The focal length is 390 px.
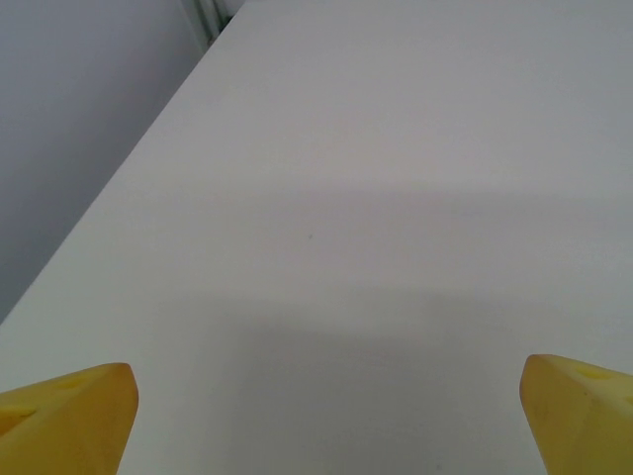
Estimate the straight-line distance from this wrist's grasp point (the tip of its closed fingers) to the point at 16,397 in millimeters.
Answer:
63

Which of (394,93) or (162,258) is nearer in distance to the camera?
(162,258)

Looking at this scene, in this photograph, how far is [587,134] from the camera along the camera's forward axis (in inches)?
9.95

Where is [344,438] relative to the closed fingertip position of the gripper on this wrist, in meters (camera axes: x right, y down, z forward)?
(0.011, 0.048, 0.066)

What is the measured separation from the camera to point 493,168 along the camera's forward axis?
24.5 cm

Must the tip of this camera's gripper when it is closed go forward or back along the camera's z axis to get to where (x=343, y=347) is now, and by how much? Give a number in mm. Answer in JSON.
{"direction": "forward", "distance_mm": 91}

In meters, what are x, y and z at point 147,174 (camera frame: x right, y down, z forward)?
(-0.125, -0.047, 0.292)

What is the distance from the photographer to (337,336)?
188 millimetres

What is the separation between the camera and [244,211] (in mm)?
252

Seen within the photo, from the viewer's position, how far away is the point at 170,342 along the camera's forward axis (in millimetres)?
199

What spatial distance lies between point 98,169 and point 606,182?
1.327ft

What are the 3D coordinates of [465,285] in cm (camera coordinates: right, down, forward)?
(7.7, 2.4, 19.6)

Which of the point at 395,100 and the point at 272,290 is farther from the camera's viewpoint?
the point at 395,100

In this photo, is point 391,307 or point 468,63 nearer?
point 391,307

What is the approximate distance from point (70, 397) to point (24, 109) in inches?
11.88

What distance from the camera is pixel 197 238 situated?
0.796 ft

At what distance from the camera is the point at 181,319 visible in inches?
8.17

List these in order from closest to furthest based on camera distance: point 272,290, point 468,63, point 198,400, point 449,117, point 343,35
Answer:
point 198,400 < point 272,290 < point 449,117 < point 468,63 < point 343,35

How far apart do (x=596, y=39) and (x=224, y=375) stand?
389mm

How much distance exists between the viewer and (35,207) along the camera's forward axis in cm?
31.1

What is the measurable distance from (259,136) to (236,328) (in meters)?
0.16

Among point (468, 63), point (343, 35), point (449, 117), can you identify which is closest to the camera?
point (449, 117)

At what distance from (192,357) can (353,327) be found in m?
0.08

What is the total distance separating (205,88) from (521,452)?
14.15 inches

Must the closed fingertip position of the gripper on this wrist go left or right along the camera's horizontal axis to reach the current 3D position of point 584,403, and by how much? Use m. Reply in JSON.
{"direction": "right", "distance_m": 0.049}

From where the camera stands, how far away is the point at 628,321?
0.567ft

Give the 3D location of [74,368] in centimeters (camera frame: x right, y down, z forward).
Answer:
(-12.2, 6.7, 19.7)
